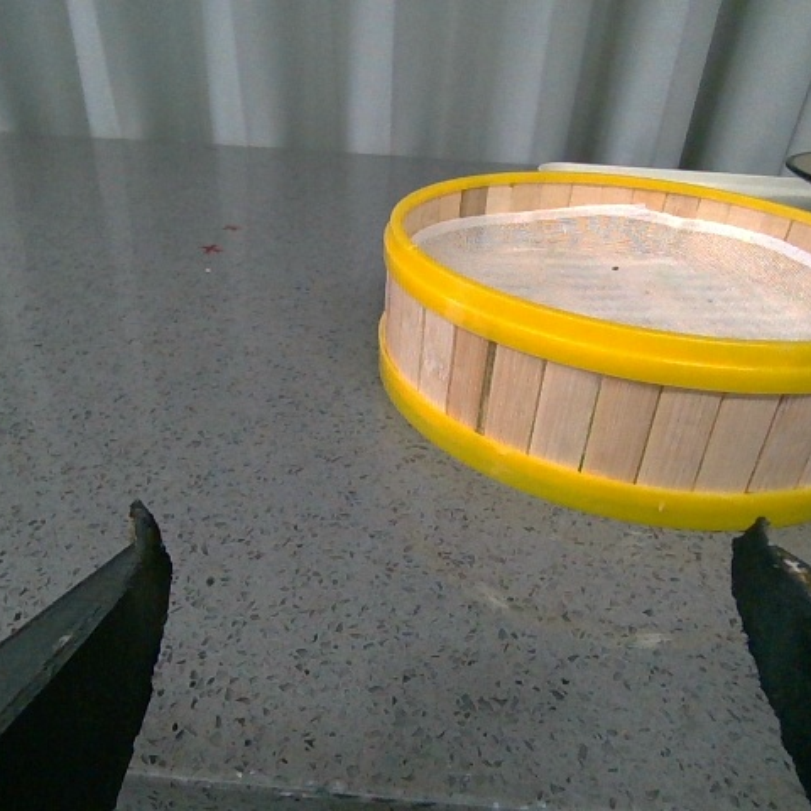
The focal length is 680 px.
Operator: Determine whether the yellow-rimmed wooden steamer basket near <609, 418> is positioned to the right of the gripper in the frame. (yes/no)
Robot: yes
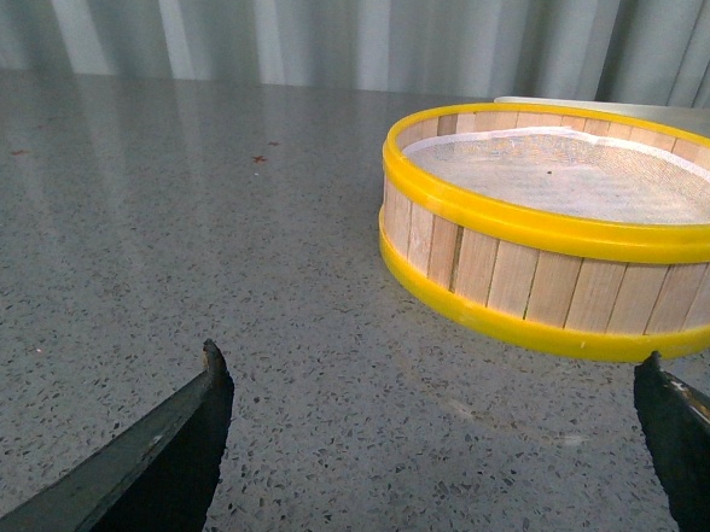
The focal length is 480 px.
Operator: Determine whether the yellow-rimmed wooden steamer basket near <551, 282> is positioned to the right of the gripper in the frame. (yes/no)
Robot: yes
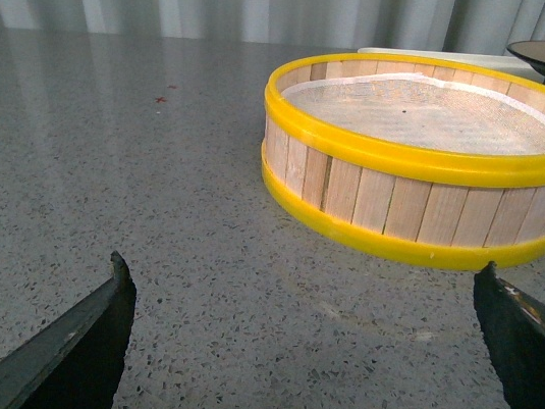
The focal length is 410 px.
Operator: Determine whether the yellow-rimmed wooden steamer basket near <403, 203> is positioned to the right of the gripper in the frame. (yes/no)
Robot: yes
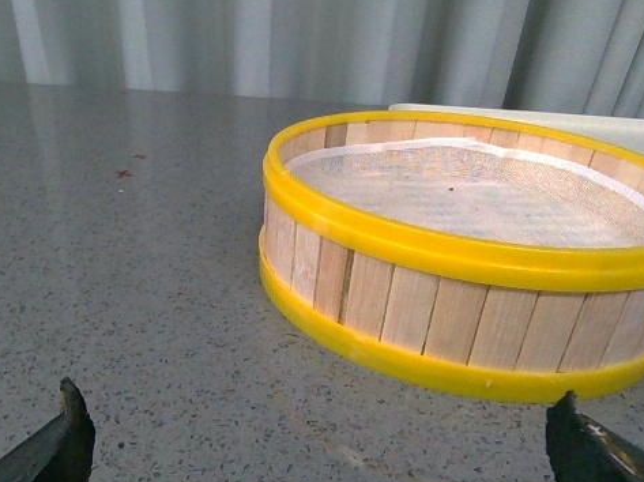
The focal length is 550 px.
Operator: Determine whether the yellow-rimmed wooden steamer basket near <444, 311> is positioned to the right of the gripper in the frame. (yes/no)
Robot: yes
